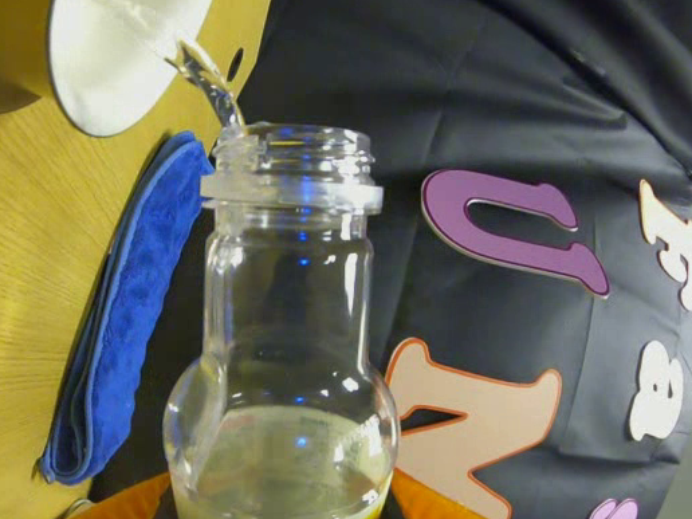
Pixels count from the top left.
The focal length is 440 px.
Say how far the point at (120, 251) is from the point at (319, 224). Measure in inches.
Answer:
9.9 in
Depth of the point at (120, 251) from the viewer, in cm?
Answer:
Maybe 28.1 cm.
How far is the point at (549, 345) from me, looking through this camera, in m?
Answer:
About 0.664 m.
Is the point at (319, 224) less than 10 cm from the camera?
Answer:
Yes.
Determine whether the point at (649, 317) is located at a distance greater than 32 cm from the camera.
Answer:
Yes.
